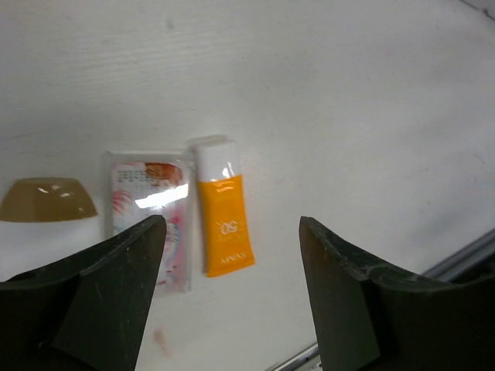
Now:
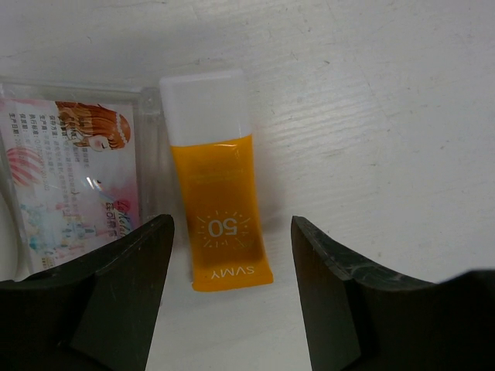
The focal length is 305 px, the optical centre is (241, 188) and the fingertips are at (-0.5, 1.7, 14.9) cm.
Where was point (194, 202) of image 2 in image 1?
[214, 213]
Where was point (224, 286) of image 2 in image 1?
[227, 269]
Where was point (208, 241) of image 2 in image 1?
[220, 237]
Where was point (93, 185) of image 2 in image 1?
[160, 209]
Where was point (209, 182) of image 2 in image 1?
[223, 201]
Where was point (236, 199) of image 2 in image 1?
[236, 210]
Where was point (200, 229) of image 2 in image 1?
[217, 230]
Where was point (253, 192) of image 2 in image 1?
[244, 205]
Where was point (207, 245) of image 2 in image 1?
[220, 240]
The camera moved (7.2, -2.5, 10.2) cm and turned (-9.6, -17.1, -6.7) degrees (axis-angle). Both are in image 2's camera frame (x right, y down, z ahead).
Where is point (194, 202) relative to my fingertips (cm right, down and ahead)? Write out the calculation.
Same point in image 1: (214, 213)
Lens distortion: small
Corrected for the turn = (214, 213) rotated by (9.6, 17.1, 6.7) degrees = (306, 164)
Parallax in x = 306 - 194 = 112 px
Pixels from centre = 306 - 241 = 65 px
Depth = (focal length · move right - pixels from centre · move ahead) / parallax = (305 · 7.2 - 65 · 10.2) / 112 = (2196 - 663) / 112 = 1533 / 112 = 13.7 cm
Right of the camera = (x - centre x) · depth / focal length = (194 - 241) · 13.7 / 305 = -2.1 cm
Down from the camera = (y - centre y) · depth / focal length = (202 - 188) · 13.7 / 305 = 0.6 cm
From the fingertips = (right, down, depth) - fingertips = (-2.1, 0.6, 13.7) - (-0.5, 1.7, 14.9) = (-1.6, -1.1, -1.2) cm
Between the fingers? maybe
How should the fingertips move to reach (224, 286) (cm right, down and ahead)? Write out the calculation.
Same point in image 1: (227, 269)
Lens distortion: small
Corrected for the turn = (227, 269) rotated by (9.6, 17.1, 6.7) degrees = (312, 221)
Parallax in x = 312 - 224 = 88 px
Pixels from centre = 312 - 241 = 71 px
Depth = (focal length · move right - pixels from centre · move ahead) / parallax = (305 · 7.2 - 71 · 10.2) / 88 = (2196 - 724.2) / 88 = 1471.8 / 88 = 16.7 cm
Right of the camera = (x - centre x) · depth / focal length = (224 - 241) · 16.7 / 305 = -0.9 cm
Down from the camera = (y - centre y) · depth / focal length = (286 - 188) · 16.7 / 305 = 5.4 cm
From the fingertips = (right, down, depth) - fingertips = (-0.9, 5.4, 16.7) - (-0.5, 1.7, 14.9) = (-0.4, 3.7, 1.8) cm
Between the fingers? no
